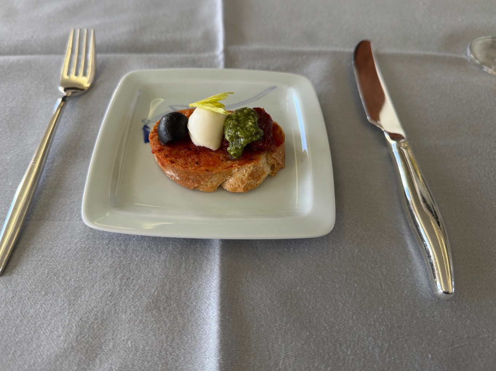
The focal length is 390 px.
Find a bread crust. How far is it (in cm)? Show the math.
Pixel: (216, 164)
Edges: (156, 160), (283, 167)
Apparent span = √((283 − 156)² + (167 − 160)²) = 127 px
True span ≈ 6.9 cm
Depth = focal length × true span ÷ apparent span = 390 × 6.9 ÷ 127 = 21.2 cm
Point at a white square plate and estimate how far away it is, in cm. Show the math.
Pixel: (219, 211)
Edges: (91, 161), (329, 163)
Apparent span = √((329 − 91)² + (163 − 161)²) = 238 px
True span ≈ 13.3 cm
Depth = focal length × true span ÷ apparent span = 390 × 13.3 ÷ 238 = 21.8 cm
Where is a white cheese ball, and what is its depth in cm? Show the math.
Pixel: (207, 128)
Edges: (197, 107), (216, 149)
Apparent span = √((216 − 197)² + (149 − 107)²) = 46 px
True span ≈ 2.5 cm
Depth = focal length × true span ÷ apparent span = 390 × 2.5 ÷ 46 = 21.2 cm
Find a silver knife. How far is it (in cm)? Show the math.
Pixel: (405, 172)
Edges: (359, 43), (449, 296)
Apparent span = √((449 − 359)² + (296 − 43)²) = 269 px
True span ≈ 14.8 cm
Depth = focal length × true span ÷ apparent span = 390 × 14.8 ÷ 269 = 21.5 cm
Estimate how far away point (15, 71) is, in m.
0.276
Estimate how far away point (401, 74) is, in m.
0.284
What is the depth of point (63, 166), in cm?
22.6
